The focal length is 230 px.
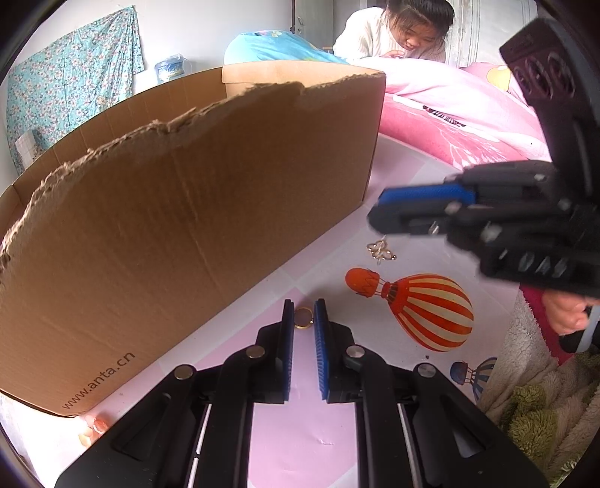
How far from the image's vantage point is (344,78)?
89 mm

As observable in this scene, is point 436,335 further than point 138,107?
No

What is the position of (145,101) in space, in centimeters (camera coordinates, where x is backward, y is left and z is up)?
(-16.6, 16.7, 16.3)

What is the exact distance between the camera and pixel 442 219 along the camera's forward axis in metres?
0.088

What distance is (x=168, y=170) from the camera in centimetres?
6.1

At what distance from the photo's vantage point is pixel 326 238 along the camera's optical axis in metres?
0.168

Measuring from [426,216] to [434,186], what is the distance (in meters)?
0.026

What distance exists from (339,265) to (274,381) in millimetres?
100

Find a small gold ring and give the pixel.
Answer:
(303,317)

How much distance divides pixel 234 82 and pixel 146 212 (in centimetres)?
23.3

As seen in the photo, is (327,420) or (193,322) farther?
(193,322)

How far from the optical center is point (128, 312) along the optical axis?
77mm

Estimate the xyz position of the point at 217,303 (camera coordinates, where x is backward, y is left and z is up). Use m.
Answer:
(-0.124, 0.047, -0.029)

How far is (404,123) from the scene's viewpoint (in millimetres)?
280

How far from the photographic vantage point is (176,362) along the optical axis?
108mm

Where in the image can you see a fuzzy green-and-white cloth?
(540, 405)

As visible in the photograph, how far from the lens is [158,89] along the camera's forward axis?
0.168 meters

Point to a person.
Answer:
[397,29]

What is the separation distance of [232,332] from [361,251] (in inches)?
4.01

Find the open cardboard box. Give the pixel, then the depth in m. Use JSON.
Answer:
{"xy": [187, 210], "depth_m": 0.076}

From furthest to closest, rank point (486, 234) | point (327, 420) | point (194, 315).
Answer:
point (194, 315) → point (327, 420) → point (486, 234)
